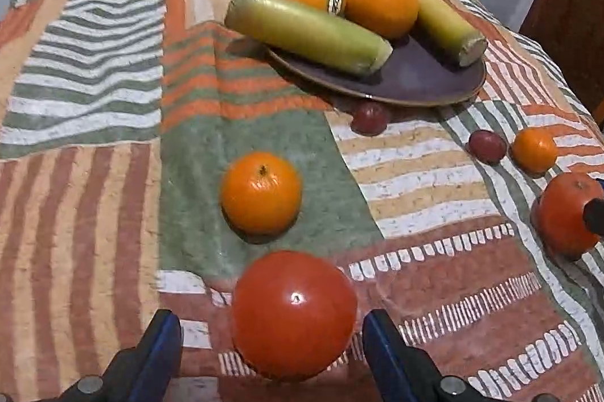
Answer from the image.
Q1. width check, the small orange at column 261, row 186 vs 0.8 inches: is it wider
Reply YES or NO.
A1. YES.

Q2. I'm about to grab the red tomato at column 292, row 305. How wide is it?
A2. 1.7 inches.

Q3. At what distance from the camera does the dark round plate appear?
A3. 9.5 inches.

